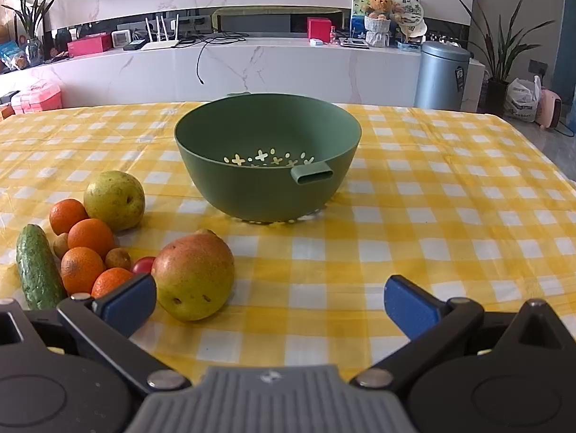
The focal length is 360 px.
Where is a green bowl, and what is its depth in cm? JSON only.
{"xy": [262, 157], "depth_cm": 47.0}
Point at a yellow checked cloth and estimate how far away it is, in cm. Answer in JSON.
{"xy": [448, 201], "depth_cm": 38.9}
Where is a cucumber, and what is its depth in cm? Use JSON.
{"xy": [44, 291], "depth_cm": 23.1}
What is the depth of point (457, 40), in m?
1.781
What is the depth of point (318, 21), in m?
1.749
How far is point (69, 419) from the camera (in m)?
0.040
